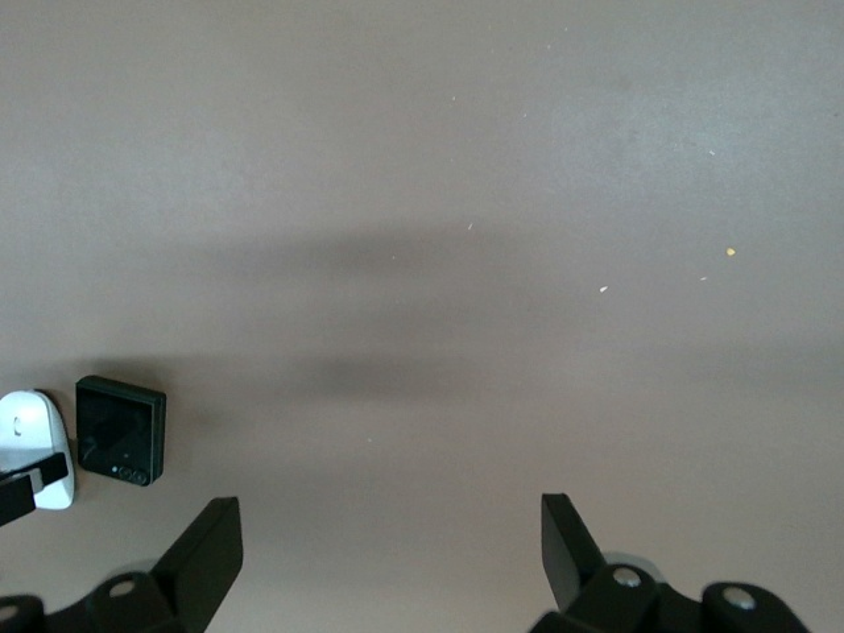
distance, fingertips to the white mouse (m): 0.418
